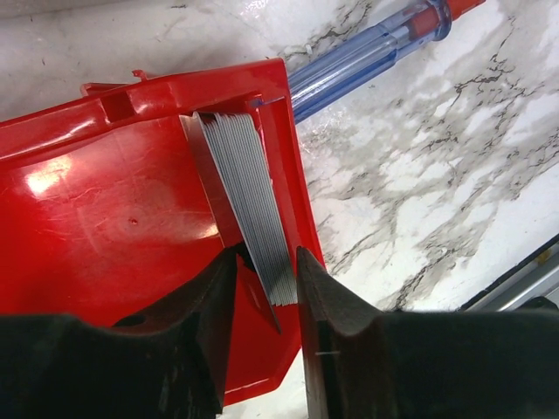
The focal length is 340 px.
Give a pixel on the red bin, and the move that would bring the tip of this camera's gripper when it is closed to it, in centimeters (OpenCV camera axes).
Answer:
[105,201], offset (-8.3, -2.5, 2.2)

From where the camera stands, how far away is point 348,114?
0.183m

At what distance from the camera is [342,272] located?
8.61 inches

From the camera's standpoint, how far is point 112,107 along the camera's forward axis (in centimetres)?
10.2

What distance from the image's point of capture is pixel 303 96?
15.8 centimetres

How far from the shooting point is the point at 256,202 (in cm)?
12.9

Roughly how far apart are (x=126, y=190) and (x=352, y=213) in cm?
12.5

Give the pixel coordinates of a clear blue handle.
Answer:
[376, 52]

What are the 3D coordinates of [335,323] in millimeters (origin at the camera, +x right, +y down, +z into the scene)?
(11, 23, 69)

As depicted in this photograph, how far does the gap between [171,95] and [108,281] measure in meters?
0.123

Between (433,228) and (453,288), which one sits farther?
(453,288)

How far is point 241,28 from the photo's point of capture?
15.9 centimetres

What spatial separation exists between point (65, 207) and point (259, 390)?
0.415 ft

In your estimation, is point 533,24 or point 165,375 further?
point 533,24

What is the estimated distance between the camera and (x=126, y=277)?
18.5cm

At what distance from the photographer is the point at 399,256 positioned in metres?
0.223

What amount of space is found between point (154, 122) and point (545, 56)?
21.8 cm

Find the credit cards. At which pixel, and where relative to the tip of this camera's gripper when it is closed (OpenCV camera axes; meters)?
[249,191], offset (-0.006, -0.027, -0.023)

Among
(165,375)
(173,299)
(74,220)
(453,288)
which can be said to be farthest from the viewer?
(453,288)

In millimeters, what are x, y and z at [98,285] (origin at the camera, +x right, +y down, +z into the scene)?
(-99, 39, 183)
